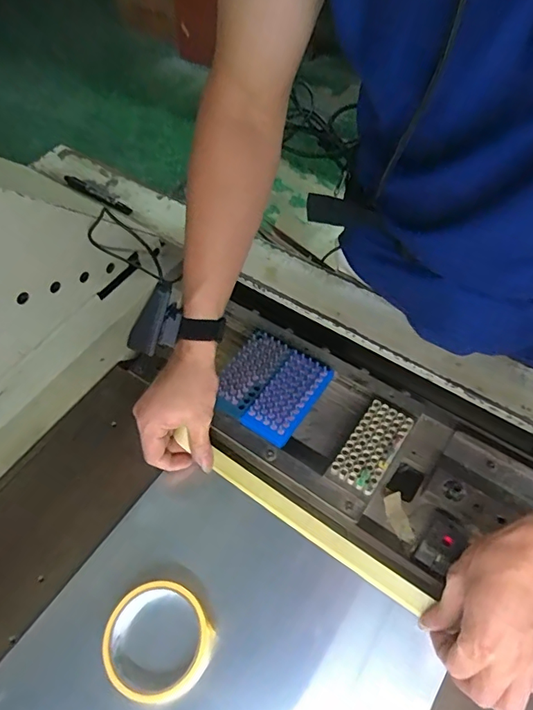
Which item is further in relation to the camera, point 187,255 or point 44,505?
point 44,505

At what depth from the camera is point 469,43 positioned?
24.8cm

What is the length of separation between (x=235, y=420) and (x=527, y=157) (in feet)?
1.253

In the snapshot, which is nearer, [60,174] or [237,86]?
[237,86]

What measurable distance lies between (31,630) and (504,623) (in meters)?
0.407

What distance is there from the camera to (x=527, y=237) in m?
0.338

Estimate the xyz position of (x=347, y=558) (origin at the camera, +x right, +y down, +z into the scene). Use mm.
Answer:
(81, 204, 478)

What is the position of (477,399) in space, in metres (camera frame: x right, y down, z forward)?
(0.224, 0.047, 0.505)

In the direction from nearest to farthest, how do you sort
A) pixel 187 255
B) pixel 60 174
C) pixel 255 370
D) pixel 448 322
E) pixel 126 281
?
pixel 187 255 < pixel 448 322 < pixel 255 370 < pixel 126 281 < pixel 60 174

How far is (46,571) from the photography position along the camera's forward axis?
477mm

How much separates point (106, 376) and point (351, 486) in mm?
330

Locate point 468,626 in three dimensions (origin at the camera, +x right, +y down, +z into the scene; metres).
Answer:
(0.154, 0.207, 0.365)

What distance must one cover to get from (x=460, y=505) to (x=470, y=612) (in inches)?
5.64

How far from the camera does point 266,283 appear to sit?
0.601m

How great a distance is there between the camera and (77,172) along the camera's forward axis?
74.8cm

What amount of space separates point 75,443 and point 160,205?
0.353 metres

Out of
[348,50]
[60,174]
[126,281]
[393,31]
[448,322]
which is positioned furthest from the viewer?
[60,174]

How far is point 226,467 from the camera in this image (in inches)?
20.52

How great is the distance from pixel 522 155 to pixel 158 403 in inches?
14.23

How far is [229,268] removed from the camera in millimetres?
475

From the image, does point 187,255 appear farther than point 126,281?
No

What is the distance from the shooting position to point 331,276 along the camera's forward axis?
2.000 feet

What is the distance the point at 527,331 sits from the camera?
18.71 inches
